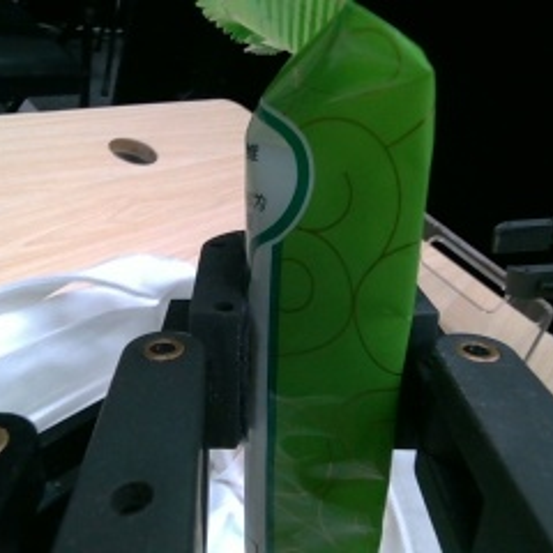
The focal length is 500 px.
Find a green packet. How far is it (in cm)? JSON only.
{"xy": [342, 127], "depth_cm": 6.8}
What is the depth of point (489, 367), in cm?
7.2
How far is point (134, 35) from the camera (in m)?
1.431
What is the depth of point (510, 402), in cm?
6.4
